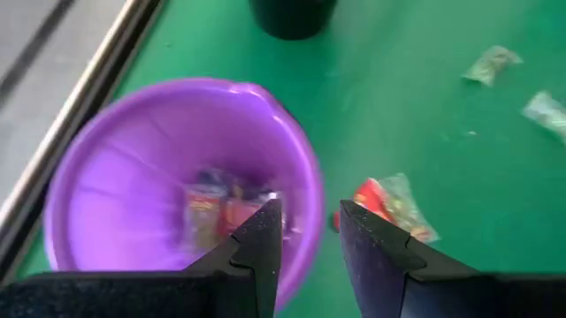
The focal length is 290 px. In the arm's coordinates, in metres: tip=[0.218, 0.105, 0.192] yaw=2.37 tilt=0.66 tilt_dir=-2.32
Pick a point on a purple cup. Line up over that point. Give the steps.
Purple cup: pixel (193, 124)
Going straight down, the gripper lands at: (304, 226)
Offset right in the image ≈ -0.085 m
Offset up in the image ≈ 0.083 m
Image right, in the arm's axes = (cos(yaw), sin(yaw)) = (cos(2.37), sin(2.37)) = (-0.717, 0.697)
Image up, in the arm's axes = (-sin(yaw), cos(yaw)) = (-0.697, -0.717)
Move = offset right * image right + offset up * image up = -0.085 * (-0.717, 0.697) + 0.083 * (-0.697, -0.717) = (0.003, -0.119) m
Target = tip + move = (0.218, 0.105) + (0.003, -0.119) = (0.221, -0.014) m
Distance to move = sqrt(0.003^2 + (-0.119)^2) = 0.119 m
Lined up before moving (within 0.02 m)? 0.119 >= 0.02, so no
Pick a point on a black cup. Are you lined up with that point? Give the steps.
Black cup: pixel (292, 18)
Going straight down, the gripper lands at: (304, 226)
Offset right in the image ≈ -0.005 m
Offset up in the image ≈ 0.233 m
Image right, in the arm's axes = (cos(yaw), sin(yaw)) = (cos(2.37), sin(2.37)) = (-0.717, 0.697)
Image up, in the arm's axes = (-sin(yaw), cos(yaw)) = (-0.697, -0.717)
Move = offset right * image right + offset up * image up = -0.005 * (-0.717, 0.697) + 0.233 * (-0.697, -0.717) = (-0.159, -0.171) m
Target = tip + move = (0.218, 0.105) + (-0.159, -0.171) = (0.059, -0.066) m
Distance to move = sqrt((-0.159)^2 + (-0.171)^2) = 0.233 m
Lined up (within 0.02 m)? 0.233 >= 0.02, so no
